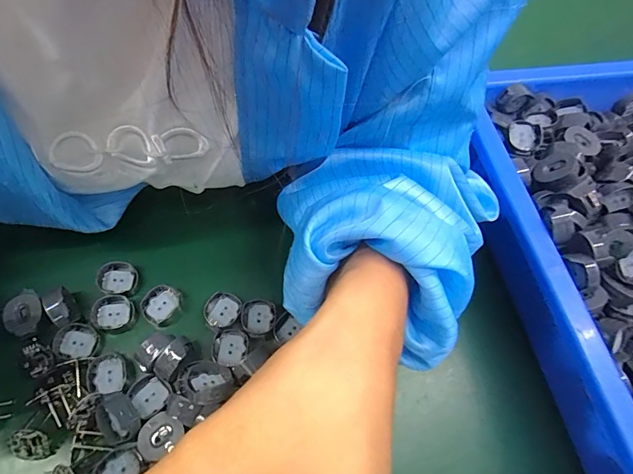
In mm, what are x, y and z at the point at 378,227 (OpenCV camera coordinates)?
(25, -4, 165)

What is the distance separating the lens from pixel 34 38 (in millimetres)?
162

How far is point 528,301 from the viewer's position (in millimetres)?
287

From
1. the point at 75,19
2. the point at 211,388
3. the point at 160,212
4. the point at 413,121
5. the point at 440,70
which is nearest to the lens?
the point at 75,19

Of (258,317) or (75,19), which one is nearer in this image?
(75,19)

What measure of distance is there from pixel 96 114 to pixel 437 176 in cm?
18.2

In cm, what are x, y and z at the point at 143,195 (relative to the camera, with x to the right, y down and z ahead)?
(-14.7, -3.5, 34.0)

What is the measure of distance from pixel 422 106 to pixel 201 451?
18.6 cm

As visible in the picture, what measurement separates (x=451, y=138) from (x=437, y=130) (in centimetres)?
1.4

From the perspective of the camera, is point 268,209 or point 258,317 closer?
point 258,317

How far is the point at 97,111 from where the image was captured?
0.653 ft

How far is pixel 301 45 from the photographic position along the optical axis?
0.153 metres

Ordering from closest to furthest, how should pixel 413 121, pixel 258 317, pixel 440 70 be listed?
pixel 440 70 → pixel 413 121 → pixel 258 317

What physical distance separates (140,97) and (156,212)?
0.160 metres

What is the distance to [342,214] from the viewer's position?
0.588 feet

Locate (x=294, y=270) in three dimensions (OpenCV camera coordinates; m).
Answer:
(-0.011, 0.016, 0.192)

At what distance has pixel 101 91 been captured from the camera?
0.189 m

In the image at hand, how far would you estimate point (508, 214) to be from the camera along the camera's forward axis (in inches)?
11.26

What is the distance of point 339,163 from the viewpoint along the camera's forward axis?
248 millimetres

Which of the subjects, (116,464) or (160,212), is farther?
(160,212)

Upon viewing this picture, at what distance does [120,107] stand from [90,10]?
0.173 feet

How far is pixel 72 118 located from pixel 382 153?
166 mm

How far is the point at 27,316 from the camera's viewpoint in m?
0.276
